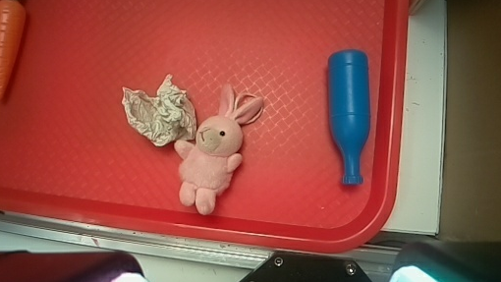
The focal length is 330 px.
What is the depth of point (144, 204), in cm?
28.3
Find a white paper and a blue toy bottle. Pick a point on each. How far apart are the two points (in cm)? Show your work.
White paper: pixel (160, 110), depth ≈ 26.0 cm
Blue toy bottle: pixel (349, 110), depth ≈ 25.7 cm
Gap in the image plane ≈ 15.1 cm
Depth gap = 26.0 − 25.7 = 0.3 cm
Distance = √(gap in the image plane² + depth gap²) = √(15.1² + 0.3²) = 15.1 cm
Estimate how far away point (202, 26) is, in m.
0.29
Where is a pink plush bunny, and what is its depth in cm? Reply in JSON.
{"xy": [214, 152], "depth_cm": 25.4}
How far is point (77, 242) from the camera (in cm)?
28.0
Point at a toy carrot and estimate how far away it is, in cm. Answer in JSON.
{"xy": [6, 37], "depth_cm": 28.5}
